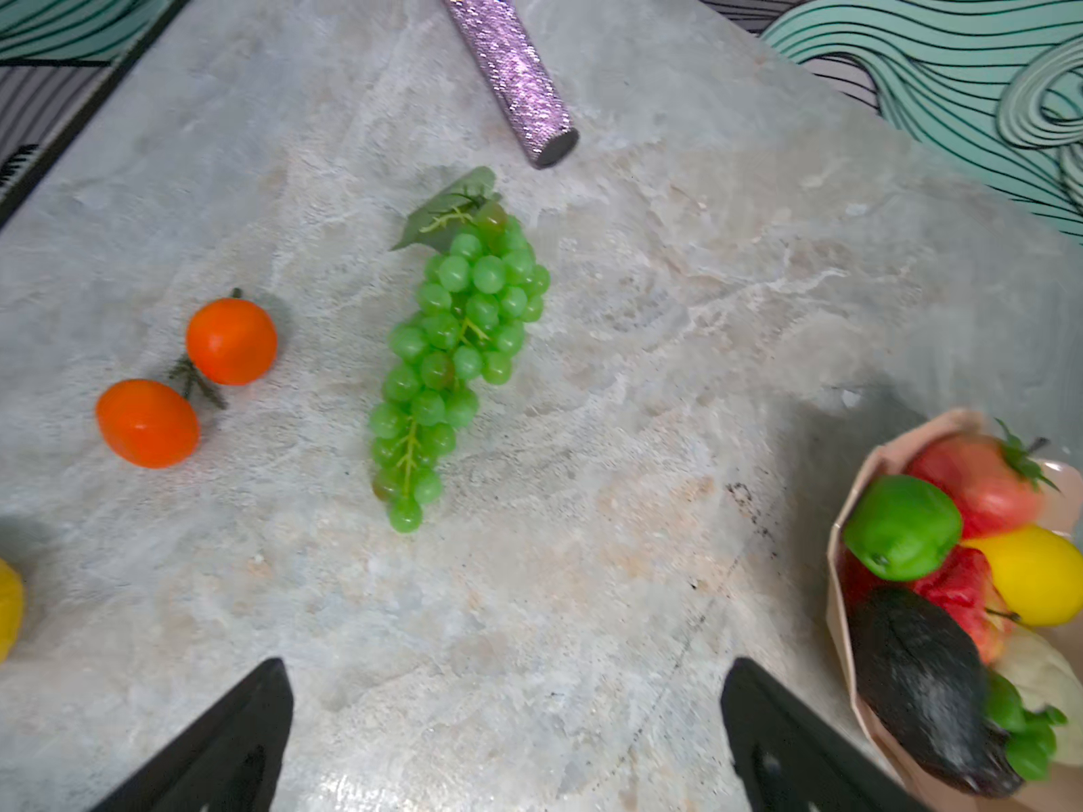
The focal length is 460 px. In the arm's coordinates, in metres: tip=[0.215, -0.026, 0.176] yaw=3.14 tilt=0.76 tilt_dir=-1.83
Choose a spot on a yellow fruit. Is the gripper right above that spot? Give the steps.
Yellow fruit: pixel (1041, 570)
Where the gripper would land: (428, 596)
Gap right in the picture ≈ 0.370 m
Gap up in the picture ≈ 0.010 m
Picture right, in the arm's axes = (cos(yaw), sin(yaw)) = (cos(3.14), sin(3.14)) = (-1.000, 0.002)
Picture up, in the arm's axes = (-sin(yaw), cos(yaw)) = (-0.002, -1.000)
Move = gap right × picture right + gap up × picture up = 0.370 × (-1.000, 0.002) + 0.010 × (-0.002, -1.000) = (-0.370, -0.009) m
New position = tip + move = (0.215, -0.026) + (-0.370, -0.009) = (-0.155, -0.035) m
Length of the move = √((-0.370)² + (-0.009)²) = 0.370 m
Lined up (within 0.02 m)? 0.370 ≥ 0.02, so no
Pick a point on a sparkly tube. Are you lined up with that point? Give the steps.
Sparkly tube: pixel (486, 38)
Where the gripper would land: (428, 596)
Gap right in the picture ≈ 0.024 m
Gap up in the picture ≈ 0.348 m
Picture right, in the arm's axes = (cos(yaw), sin(yaw)) = (cos(3.14), sin(3.14)) = (-1.000, 0.002)
Picture up, in the arm's axes = (-sin(yaw), cos(yaw)) = (-0.002, -1.000)
Move = gap right × picture right + gap up × picture up = 0.024 × (-1.000, 0.002) + 0.348 × (-0.002, -1.000) = (-0.025, -0.348) m
New position = tip + move = (0.215, -0.026) + (-0.025, -0.348) = (0.190, -0.374) m
Length of the move = √((-0.025)² + (-0.348)²) = 0.349 m
Lined up (within 0.02 m)? 0.349 ≥ 0.02, so no
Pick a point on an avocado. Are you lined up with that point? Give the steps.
Avocado: pixel (919, 669)
Where the gripper would land: (428, 596)
Gap right in the picture ≈ 0.240 m
Gap up in the picture ≈ -0.033 m
Picture right, in the arm's axes = (cos(yaw), sin(yaw)) = (cos(3.14), sin(3.14)) = (-1.000, 0.002)
Picture up, in the arm's axes = (-sin(yaw), cos(yaw)) = (-0.002, -1.000)
Move = gap right × picture right + gap up × picture up = 0.240 × (-1.000, 0.002) + (-0.033) × (-0.002, -1.000) = (-0.240, 0.033) m
New position = tip + move = (0.215, -0.026) + (-0.240, 0.033) = (-0.025, 0.007) m
Length of the move = √((-0.240)² + 0.033²) = 0.242 m
Lined up (within 0.02 m)? 0.242 ≥ 0.02, so no
